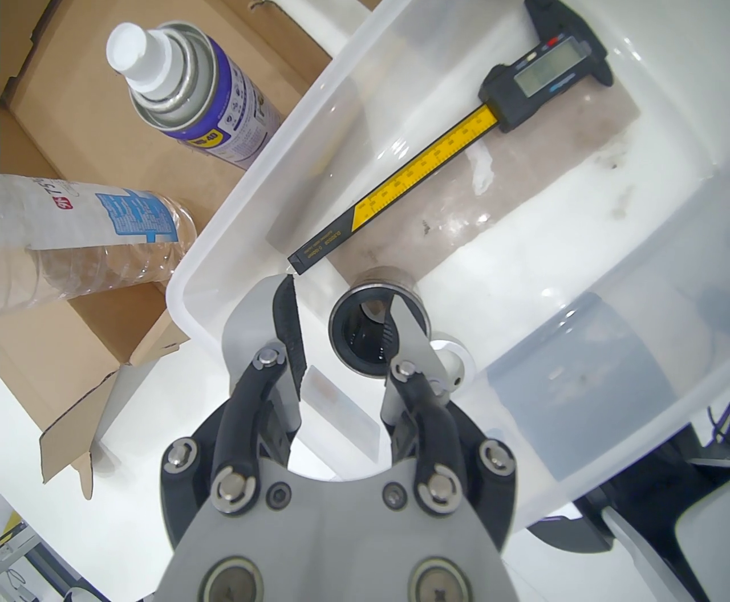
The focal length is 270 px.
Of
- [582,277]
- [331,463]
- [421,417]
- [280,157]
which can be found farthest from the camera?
[582,277]

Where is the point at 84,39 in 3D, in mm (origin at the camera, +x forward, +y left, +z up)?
(196, 221, 224)

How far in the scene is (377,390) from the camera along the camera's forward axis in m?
0.221

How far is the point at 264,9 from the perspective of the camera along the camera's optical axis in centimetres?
12.6

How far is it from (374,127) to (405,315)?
13.6 cm

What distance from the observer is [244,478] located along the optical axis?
0.061 m

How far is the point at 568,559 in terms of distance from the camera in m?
0.855

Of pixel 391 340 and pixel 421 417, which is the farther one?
pixel 391 340

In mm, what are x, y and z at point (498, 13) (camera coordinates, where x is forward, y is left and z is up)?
(152, -94, 179)

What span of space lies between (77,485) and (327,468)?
0.356 meters

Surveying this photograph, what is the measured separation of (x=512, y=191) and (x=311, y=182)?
131 millimetres

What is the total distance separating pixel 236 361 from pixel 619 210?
9.57 inches

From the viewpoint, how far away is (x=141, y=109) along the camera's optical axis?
4.17 inches

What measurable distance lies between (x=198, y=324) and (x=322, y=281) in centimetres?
10.1

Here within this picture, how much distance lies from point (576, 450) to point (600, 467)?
0.013 meters

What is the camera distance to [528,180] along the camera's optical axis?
0.561 feet

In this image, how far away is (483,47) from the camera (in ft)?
0.518

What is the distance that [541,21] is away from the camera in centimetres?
14.5

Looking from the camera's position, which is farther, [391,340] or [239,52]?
[239,52]

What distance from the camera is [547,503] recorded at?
0.115 meters

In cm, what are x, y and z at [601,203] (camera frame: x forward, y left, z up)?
(16.7, -16.6, 6.5)

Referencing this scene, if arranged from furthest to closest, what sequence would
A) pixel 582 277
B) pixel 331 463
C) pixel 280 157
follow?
pixel 582 277
pixel 331 463
pixel 280 157

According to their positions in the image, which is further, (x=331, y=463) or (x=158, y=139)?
(x=158, y=139)
